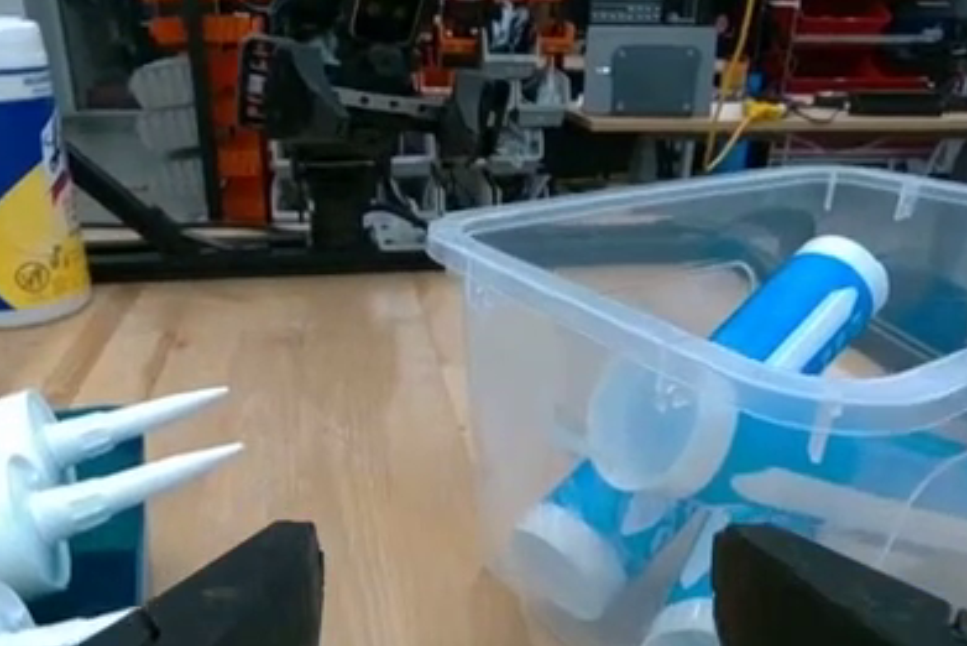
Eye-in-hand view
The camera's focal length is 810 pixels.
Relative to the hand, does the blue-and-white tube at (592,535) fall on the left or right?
right
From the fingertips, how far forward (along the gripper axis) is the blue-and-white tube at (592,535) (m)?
0.143 meters
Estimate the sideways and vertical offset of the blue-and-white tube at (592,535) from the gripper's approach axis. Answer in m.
0.040 meters to the right, 0.082 meters down
